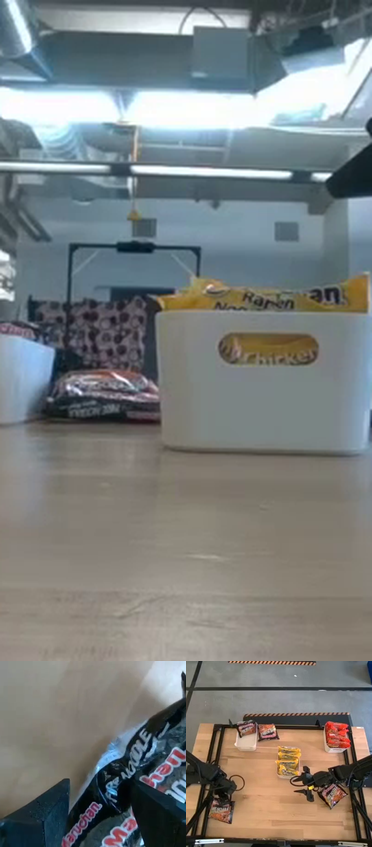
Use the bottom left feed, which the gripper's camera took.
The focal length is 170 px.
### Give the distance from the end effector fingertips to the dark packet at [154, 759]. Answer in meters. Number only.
0.04

